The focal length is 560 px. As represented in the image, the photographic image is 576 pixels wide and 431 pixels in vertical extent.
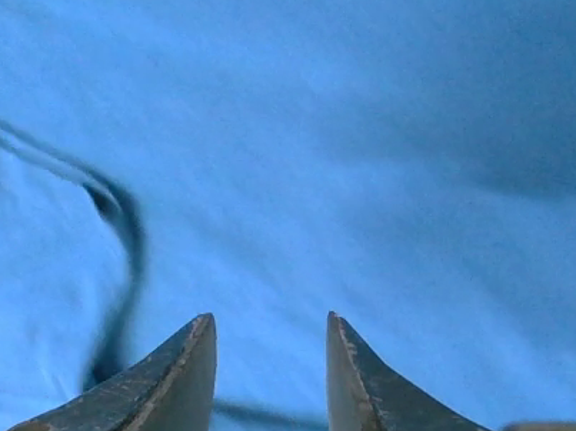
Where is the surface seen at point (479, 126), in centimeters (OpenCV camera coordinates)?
(5.7, -2.6, 16.9)

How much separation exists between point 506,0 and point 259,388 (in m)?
0.184

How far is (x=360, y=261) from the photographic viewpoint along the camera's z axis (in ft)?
0.671

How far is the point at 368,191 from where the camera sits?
19.0 cm

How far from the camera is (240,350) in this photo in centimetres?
24.5

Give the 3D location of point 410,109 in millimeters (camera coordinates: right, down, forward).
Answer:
(37, -32, 173)

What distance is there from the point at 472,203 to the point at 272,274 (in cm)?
8.0

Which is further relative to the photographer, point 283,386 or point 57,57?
point 283,386

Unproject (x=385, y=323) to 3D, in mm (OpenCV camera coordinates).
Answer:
(38, 42, 215)

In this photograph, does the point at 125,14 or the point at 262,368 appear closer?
the point at 125,14

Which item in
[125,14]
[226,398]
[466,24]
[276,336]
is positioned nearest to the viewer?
[466,24]

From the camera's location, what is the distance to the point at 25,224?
244 mm

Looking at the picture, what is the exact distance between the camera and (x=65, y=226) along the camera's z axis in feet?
0.780

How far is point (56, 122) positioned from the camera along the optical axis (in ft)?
0.702

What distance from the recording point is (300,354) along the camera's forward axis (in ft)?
0.772

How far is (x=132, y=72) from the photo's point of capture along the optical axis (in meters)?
0.194

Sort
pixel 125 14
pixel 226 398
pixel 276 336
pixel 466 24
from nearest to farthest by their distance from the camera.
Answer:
pixel 466 24 → pixel 125 14 → pixel 276 336 → pixel 226 398

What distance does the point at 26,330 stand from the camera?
10.82 inches

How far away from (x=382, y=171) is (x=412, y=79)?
1.23 inches

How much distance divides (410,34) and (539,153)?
51 millimetres

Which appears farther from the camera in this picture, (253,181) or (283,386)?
(283,386)

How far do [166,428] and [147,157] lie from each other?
0.135m

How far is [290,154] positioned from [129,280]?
9.9 centimetres
